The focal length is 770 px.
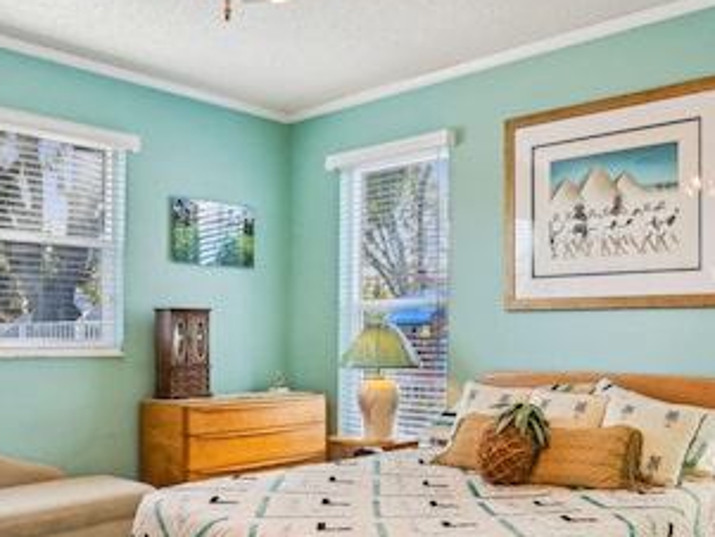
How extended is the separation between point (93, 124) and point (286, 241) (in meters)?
1.46

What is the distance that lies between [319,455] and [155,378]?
1.09 metres

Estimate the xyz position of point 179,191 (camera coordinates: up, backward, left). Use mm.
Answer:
(460, -4868, 1079)

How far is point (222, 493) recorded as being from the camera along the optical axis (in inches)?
101

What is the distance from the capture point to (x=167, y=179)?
4.82 metres

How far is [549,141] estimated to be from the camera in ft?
12.9

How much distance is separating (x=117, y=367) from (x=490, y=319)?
2.15m

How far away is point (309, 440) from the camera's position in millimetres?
4727

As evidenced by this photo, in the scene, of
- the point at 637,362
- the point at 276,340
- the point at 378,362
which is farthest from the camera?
the point at 276,340

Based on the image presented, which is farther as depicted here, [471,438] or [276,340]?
[276,340]

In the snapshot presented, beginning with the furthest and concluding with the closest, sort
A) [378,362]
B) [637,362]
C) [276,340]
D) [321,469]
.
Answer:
[276,340]
[378,362]
[637,362]
[321,469]

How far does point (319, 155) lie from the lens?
526 centimetres

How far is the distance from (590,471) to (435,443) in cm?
104

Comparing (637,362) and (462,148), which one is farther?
(462,148)

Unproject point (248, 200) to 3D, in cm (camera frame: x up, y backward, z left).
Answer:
(44, -523, 71)

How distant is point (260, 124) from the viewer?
17.5ft

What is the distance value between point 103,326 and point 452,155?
2.23m

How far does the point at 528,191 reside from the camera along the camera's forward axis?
13.2ft

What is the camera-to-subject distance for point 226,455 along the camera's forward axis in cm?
429

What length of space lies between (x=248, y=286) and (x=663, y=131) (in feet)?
9.22

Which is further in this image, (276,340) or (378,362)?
(276,340)

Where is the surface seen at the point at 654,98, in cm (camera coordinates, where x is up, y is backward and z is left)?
(79, -355, -139)

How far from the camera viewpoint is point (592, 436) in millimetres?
2803
